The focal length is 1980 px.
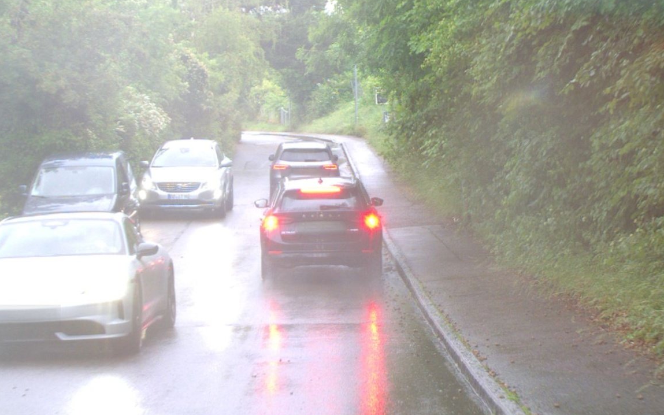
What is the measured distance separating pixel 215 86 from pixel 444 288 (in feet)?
110

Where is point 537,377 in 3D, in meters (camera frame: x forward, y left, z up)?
(15.66, -1.63, -1.34)

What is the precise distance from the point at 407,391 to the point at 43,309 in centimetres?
436

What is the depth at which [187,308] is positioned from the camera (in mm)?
22209

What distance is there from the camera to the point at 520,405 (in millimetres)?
13879

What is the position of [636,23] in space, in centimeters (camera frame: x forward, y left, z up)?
(1765, -271, 162)

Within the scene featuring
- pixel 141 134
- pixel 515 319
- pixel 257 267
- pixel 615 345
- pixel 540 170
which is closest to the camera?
pixel 615 345

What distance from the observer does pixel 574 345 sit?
59.0 ft

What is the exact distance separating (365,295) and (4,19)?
16.3 m

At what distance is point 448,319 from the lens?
72.2 ft

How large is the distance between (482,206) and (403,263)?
876 centimetres

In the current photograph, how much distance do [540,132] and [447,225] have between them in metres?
12.2

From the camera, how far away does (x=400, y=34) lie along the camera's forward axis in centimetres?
3106

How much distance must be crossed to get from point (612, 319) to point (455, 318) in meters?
2.11

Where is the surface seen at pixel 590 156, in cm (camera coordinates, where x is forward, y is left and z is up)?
(2393, -312, 60)

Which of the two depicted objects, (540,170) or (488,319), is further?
(540,170)

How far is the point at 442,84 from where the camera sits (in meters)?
32.1

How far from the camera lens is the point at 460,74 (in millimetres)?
26089

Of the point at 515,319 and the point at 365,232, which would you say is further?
the point at 365,232

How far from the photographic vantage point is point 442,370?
1763 cm

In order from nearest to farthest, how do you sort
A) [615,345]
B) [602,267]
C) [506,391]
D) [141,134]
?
[506,391], [615,345], [602,267], [141,134]

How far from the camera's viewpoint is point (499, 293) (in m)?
24.4

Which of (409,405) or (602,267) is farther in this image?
(602,267)
